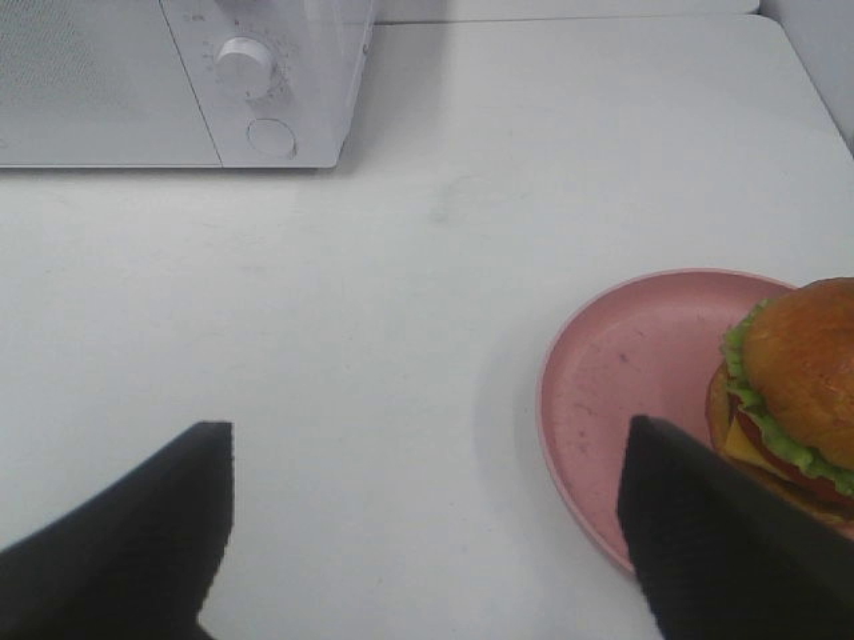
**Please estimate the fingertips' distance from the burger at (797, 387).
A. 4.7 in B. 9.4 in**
B. 9.4 in

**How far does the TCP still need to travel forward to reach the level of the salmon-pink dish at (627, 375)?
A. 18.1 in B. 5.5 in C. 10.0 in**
C. 10.0 in

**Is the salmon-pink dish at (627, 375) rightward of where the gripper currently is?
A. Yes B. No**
A. Yes

